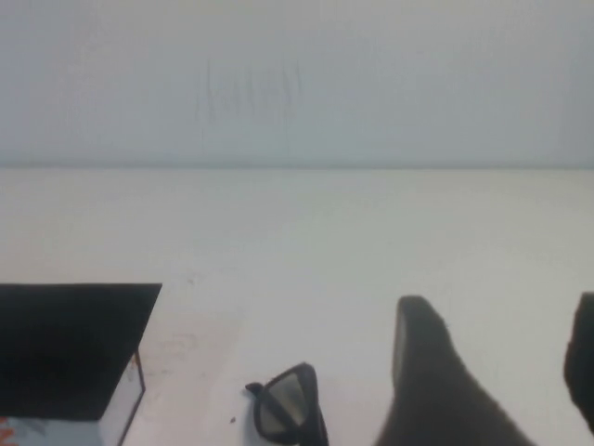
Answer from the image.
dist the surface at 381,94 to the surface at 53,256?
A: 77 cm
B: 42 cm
B
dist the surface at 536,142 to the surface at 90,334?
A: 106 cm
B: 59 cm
B
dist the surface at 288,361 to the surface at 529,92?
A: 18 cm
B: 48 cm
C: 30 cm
B
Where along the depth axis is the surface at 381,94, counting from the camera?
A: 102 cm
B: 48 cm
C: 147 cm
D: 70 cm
D
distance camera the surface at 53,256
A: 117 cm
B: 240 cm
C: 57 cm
C
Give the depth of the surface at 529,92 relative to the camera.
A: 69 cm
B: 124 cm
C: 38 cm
A
